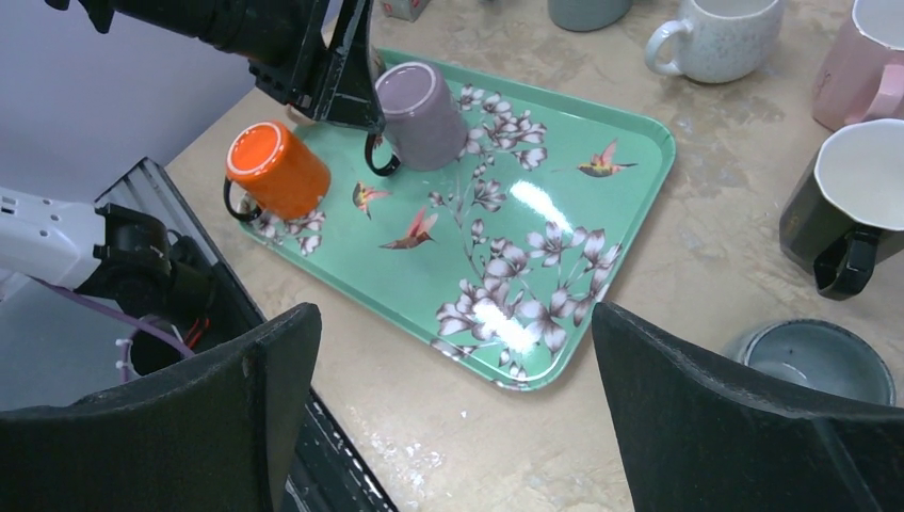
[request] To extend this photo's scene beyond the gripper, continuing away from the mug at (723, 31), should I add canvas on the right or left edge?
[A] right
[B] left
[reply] B
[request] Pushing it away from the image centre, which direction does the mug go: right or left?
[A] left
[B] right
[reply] B
